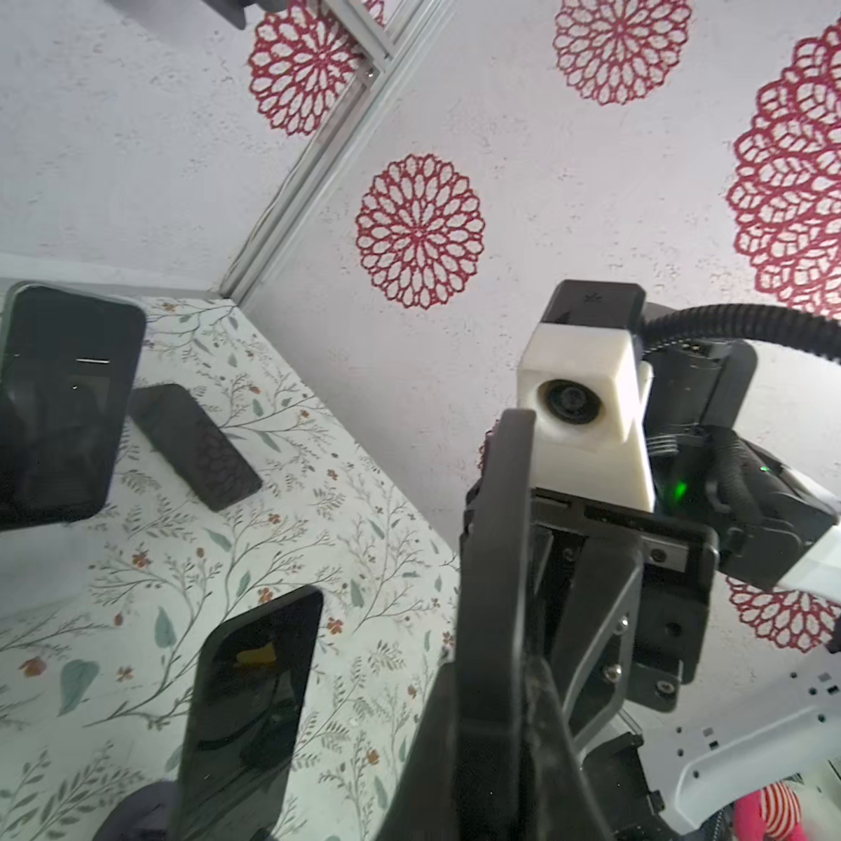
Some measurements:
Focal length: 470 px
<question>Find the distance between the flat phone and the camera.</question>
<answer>0.483 m</answer>
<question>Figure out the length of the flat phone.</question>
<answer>0.151 m</answer>
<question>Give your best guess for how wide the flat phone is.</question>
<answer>0.066 m</answer>
